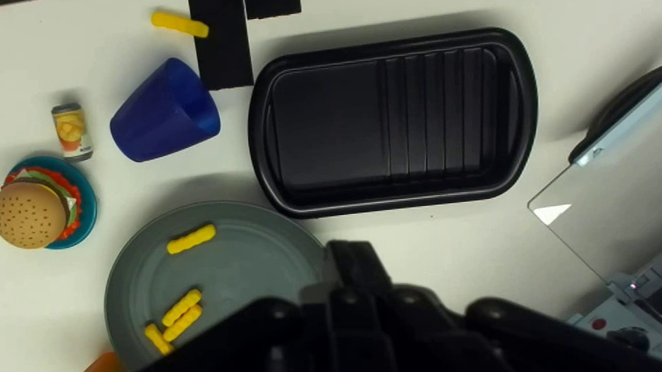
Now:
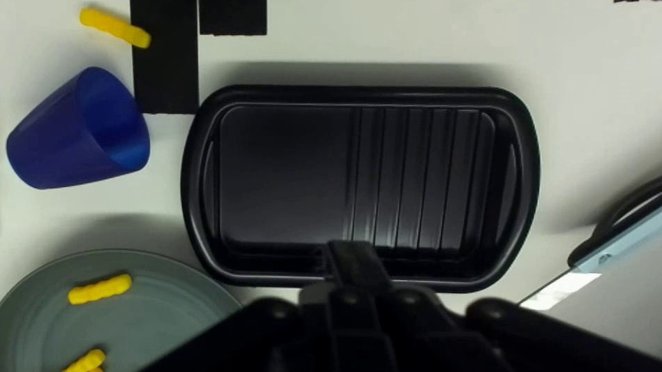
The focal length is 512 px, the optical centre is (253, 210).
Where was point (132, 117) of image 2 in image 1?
[201, 95]
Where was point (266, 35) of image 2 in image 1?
[301, 12]
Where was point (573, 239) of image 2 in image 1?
[571, 142]
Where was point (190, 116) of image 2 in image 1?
[249, 87]
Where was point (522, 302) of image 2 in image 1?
[532, 201]
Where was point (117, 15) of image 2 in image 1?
[180, 14]
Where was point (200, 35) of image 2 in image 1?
[248, 20]
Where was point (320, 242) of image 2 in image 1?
[365, 176]
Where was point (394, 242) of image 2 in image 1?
[425, 167]
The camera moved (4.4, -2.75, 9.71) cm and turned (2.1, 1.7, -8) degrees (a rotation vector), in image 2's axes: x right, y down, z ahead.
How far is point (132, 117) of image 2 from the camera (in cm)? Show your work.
In image 1: (201, 95)
Lens distortion: small
Without the rotation = (201, 95) rotated by (-2.1, -1.7, 8) degrees = (201, 107)
Disparity in x = 201 - 132 = 69 px
Pixels from centre = 201 - 253 = -52 px
Depth = (focal length * move right - pixels from centre * move ahead) / disparity = (512 * 4.4 - (-52) * 9.71) / 69 = (2252.8 - (-504.92)) / 69 = 2757.72 / 69 = 40.0 cm
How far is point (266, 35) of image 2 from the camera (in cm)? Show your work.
In image 1: (301, 12)
Lens distortion: small
Without the rotation = (301, 12) rotated by (-2.1, -1.7, 8) degrees = (311, 41)
Disparity in x = 311 - 266 = 45 px
Pixels from centre = 311 - 253 = 58 px
Depth = (focal length * move right - pixels from centre * move ahead) / disparity = (512 * 4.4 - 58 * 9.71) / 45 = (2252.8 - 563.18) / 45 = 1689.62 / 45 = 37.5 cm
